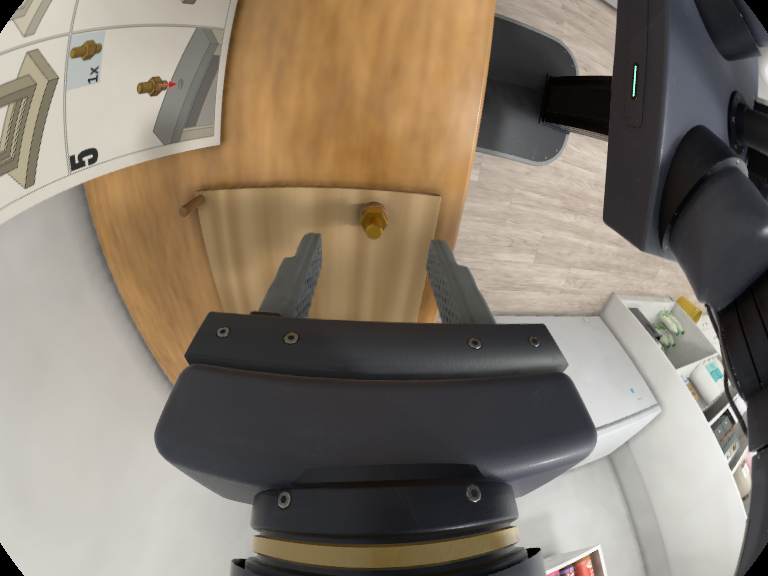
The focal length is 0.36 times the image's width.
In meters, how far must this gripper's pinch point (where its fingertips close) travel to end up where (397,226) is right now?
0.100

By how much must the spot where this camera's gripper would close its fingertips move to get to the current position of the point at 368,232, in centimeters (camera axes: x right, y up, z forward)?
(-0.7, 2.1, 4.9)

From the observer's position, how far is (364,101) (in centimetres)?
19.4

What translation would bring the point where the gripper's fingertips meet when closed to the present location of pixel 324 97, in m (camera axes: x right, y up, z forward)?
(-0.044, 0.136, 0.027)

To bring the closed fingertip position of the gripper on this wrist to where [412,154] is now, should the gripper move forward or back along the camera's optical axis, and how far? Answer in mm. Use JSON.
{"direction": "forward", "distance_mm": 61}

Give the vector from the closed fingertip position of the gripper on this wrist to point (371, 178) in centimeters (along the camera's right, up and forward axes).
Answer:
(-0.6, 7.6, 7.3)

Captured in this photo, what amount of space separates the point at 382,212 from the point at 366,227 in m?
0.021

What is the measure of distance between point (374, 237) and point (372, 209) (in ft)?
0.091

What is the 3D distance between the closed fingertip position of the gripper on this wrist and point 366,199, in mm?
95

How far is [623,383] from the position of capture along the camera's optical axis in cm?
105.2

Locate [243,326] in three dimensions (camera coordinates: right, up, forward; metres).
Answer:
(-0.040, -0.011, 0.072)

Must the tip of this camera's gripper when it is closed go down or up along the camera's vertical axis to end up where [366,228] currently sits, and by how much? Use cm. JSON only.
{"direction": "up", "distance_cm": 2.4}

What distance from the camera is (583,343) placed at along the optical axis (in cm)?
130.5

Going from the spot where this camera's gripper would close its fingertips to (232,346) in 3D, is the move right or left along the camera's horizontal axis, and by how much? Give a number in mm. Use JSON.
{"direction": "left", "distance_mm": 35}

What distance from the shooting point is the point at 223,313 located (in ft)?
0.245

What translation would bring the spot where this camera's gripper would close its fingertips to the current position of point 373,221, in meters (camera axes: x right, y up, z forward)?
(-0.003, 0.030, 0.051)

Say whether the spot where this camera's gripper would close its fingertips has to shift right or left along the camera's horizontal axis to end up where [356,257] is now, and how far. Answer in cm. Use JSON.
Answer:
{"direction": "left", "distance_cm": 2.2}

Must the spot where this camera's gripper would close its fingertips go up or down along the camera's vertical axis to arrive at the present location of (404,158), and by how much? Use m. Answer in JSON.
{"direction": "up", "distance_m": 0.091}

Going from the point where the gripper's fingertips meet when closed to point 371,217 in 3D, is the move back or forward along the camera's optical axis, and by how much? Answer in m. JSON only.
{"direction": "forward", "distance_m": 0.058}

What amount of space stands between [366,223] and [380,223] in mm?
12
